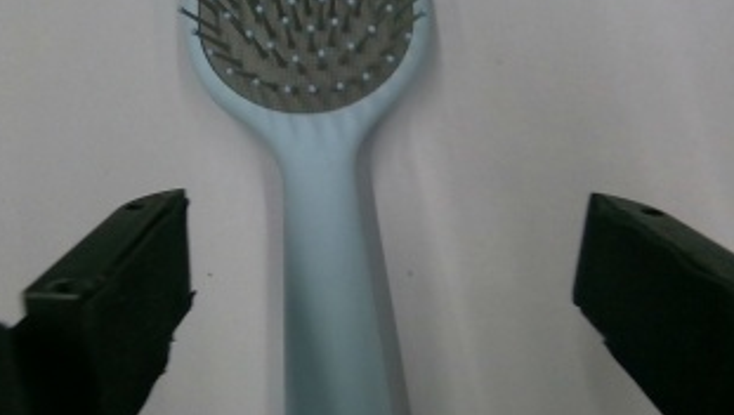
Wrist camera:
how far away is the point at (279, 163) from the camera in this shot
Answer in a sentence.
The point at (279, 163) is at a depth of 14.2 centimeters.
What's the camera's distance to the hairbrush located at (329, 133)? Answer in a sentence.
The distance from the camera to the hairbrush located at (329, 133) comes out to 14.0 centimeters.
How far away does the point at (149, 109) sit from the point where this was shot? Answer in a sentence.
The point at (149, 109) is at a depth of 15.2 centimeters.
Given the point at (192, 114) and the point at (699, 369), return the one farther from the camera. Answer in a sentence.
Checking the point at (192, 114) against the point at (699, 369), the farther from the camera turns out to be the point at (192, 114).
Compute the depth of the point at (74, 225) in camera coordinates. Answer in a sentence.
In this image, the depth of the point at (74, 225) is roughly 14.7 centimeters.
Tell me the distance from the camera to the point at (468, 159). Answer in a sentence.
As far as I can tell, the point at (468, 159) is 15.8 centimeters from the camera.
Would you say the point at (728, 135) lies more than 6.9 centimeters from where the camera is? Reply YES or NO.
YES
